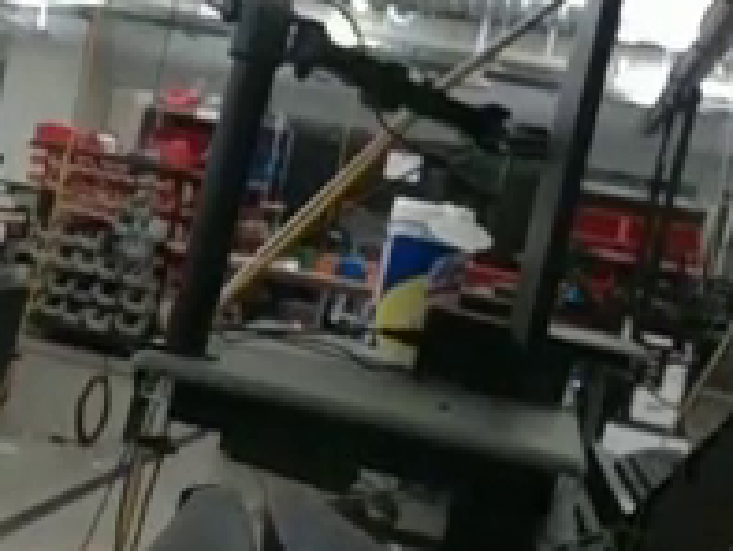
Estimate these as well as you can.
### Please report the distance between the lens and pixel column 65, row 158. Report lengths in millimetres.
4696 millimetres

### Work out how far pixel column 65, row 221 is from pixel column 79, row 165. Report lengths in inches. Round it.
9 inches

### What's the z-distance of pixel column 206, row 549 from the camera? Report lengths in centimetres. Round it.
9 centimetres

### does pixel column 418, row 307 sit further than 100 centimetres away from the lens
yes

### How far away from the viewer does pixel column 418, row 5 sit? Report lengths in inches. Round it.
199 inches

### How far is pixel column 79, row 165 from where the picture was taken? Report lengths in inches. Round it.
183 inches

